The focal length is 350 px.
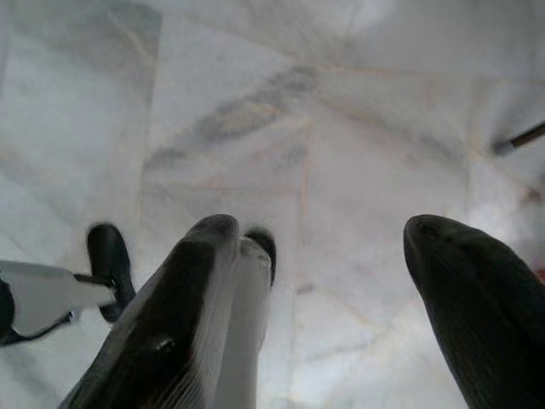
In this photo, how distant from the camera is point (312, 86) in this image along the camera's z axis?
2.181 ft

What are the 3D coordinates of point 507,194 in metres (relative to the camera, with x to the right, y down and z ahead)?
(0.439, -0.011, 0.642)

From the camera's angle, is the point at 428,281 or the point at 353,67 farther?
the point at 353,67

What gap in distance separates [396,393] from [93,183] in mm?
695

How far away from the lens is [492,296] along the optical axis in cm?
6.2

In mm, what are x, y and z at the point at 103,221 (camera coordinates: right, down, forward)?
(-324, 41, 680)

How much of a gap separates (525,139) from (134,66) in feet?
2.421

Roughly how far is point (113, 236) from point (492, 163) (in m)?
0.690

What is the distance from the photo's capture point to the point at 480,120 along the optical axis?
652mm

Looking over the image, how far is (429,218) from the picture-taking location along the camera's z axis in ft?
0.296

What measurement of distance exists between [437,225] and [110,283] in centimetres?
57.9

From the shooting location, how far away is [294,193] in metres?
0.654

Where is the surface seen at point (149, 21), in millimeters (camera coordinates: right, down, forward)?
(-240, -357, 697)

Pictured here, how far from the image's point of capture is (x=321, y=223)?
2.128ft

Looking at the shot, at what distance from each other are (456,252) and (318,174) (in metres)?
0.585

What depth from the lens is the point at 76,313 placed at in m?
0.452

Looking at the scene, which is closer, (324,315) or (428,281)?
(428,281)

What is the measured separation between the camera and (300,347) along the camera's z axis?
2.115 feet

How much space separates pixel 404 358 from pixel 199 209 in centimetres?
46.7

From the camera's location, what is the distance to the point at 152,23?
27.41 inches

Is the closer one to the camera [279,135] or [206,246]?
[206,246]
